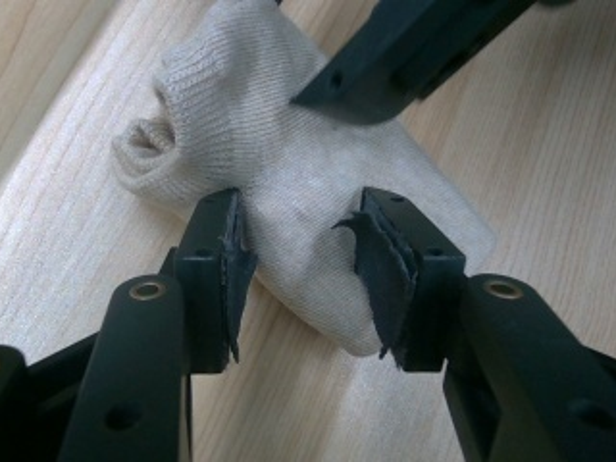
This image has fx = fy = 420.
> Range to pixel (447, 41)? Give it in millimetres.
88 millimetres or so.
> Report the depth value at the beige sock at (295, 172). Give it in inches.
It's 3.6 inches away.
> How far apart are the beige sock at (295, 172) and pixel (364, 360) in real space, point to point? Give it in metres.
0.062 metres or so.
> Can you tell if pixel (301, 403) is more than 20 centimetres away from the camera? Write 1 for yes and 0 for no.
0
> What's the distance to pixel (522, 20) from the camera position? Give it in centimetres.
It's about 16.1 centimetres away.
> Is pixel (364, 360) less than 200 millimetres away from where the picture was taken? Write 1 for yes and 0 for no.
1
